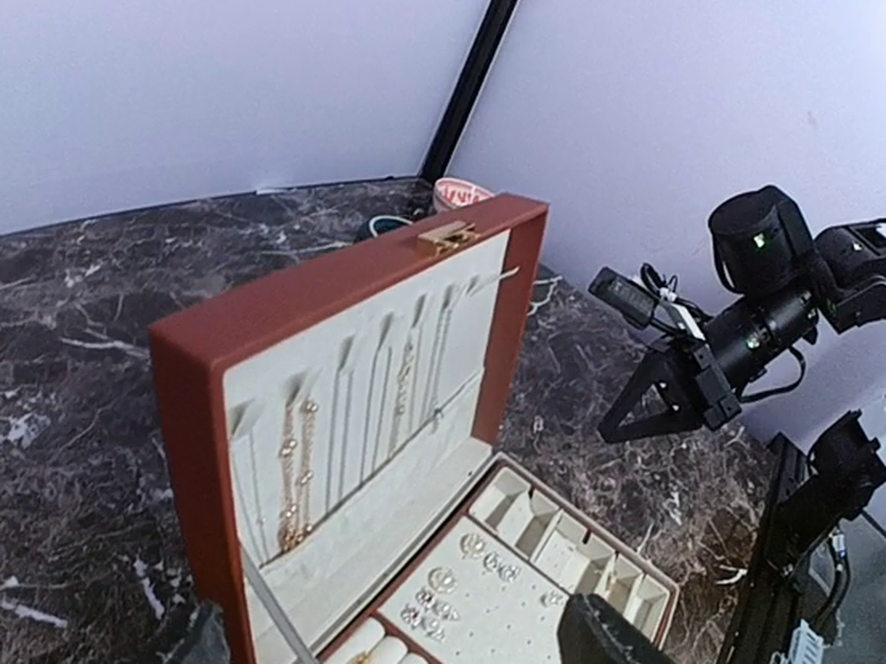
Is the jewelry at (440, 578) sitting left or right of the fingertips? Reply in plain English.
From what I can see, right.
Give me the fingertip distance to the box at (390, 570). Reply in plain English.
Close to 19.0 centimetres.
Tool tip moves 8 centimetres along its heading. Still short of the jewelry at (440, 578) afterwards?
Yep.
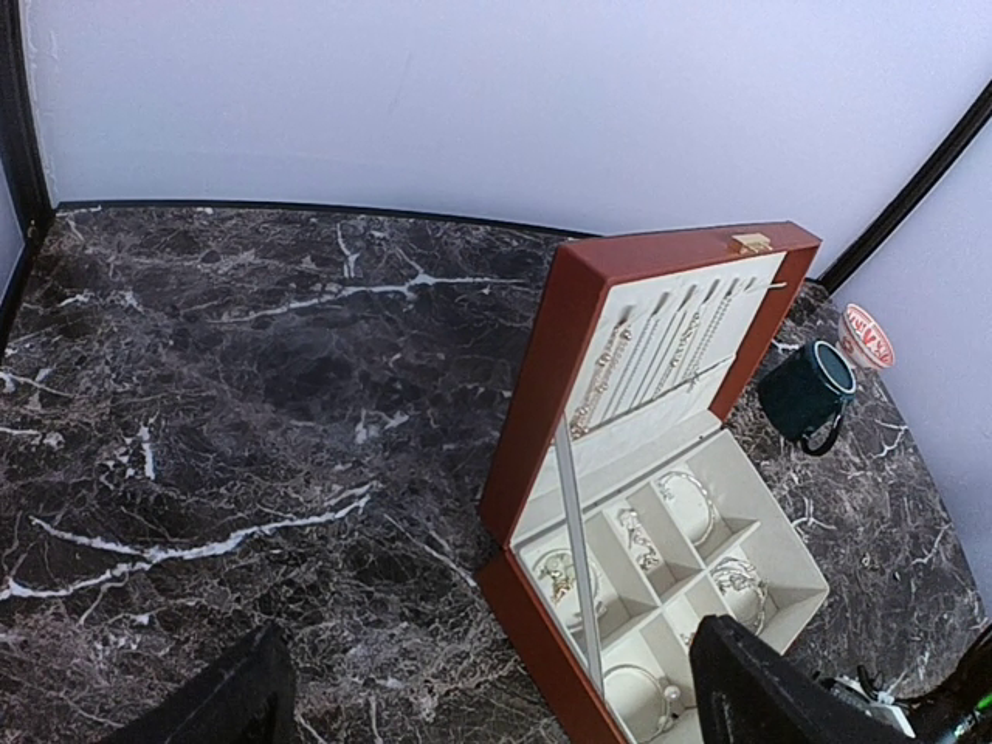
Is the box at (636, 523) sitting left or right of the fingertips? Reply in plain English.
From what I can see, right.
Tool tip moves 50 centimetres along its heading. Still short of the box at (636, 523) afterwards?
Nope.
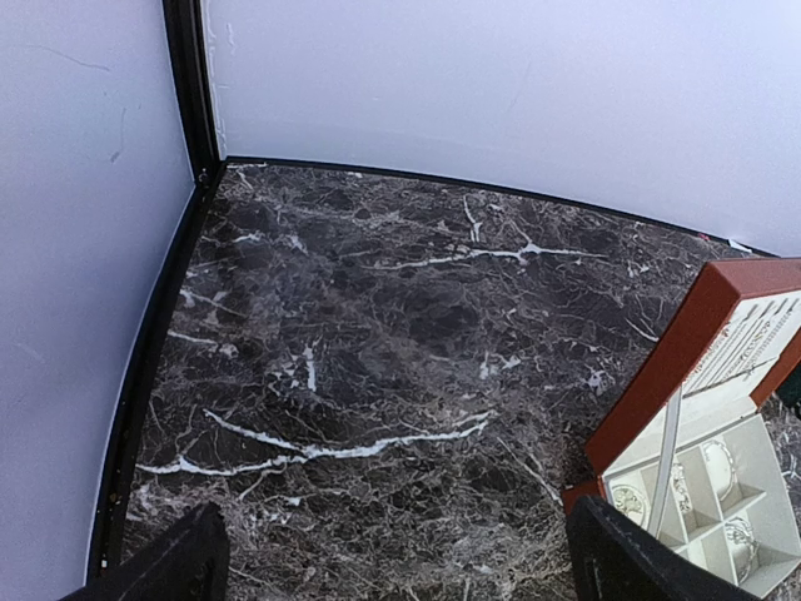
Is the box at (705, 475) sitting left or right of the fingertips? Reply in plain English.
From what I can see, right.
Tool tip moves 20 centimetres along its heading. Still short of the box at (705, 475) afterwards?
Nope.
